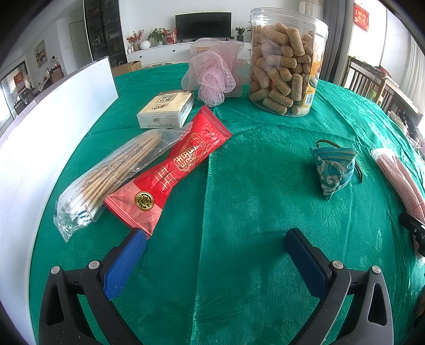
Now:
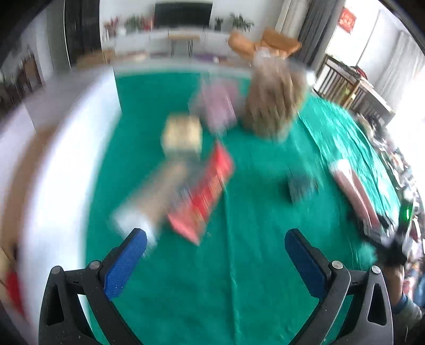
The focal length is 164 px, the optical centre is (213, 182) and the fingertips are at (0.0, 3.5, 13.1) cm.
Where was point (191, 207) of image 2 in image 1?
[139, 185]
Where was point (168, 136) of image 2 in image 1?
[146, 108]
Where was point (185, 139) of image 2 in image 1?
[165, 110]
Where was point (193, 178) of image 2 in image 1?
[161, 150]
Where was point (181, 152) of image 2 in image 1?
[159, 125]
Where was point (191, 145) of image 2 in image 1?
[170, 115]
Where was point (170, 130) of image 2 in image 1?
[151, 103]
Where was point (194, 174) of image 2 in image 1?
[165, 145]
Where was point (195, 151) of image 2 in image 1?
[176, 121]
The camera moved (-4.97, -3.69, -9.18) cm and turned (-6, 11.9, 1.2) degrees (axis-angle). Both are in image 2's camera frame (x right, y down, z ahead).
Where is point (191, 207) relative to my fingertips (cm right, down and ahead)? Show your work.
In image 1: (139, 185)
Lens distortion: small
Without the rotation = (139, 185) rotated by (6, -11.9, -1.2) degrees = (93, 169)
Shift in x = 93 - 191 = -98 px
Pixels from centre = 93 - 213 = -120 px
Depth = (focal length × move right - pixels from centre × move ahead) / shift = (164 × (-4.97) - (-120) × (-9.18)) / (-98) = (-815.08 - 1101.6) / (-98) = -1916.68 / (-98) = 19.6 cm
Right of the camera = (x - centre x) × depth / focal length = (191 - 213) × 19.6 / 164 = -2.6 cm
Down from the camera = (y - centre y) × depth / focal length = (207 - 182) × 19.6 / 164 = 3.0 cm
From the fingertips = (right, down, depth) - fingertips = (-2.6, 3.0, 19.6) - (0.0, 3.5, 13.1) = (-2.6, -0.5, 6.5) cm
If I closed now, would that point be between the fingertips? no
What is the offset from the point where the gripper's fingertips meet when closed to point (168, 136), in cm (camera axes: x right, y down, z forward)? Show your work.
In image 1: (146, 108)
Lens distortion: too large to triangulate
Estimated depth ≈ 24.0 cm
Right of the camera ≈ -7.1 cm
Down from the camera ≈ -7.0 cm
From the fingertips = (right, down, depth) - fingertips = (-7.1, -7.0, 24.0) - (0.0, 3.5, 13.1) = (-7.1, -10.5, 10.9) cm
If I closed now, would that point be between the fingertips? no
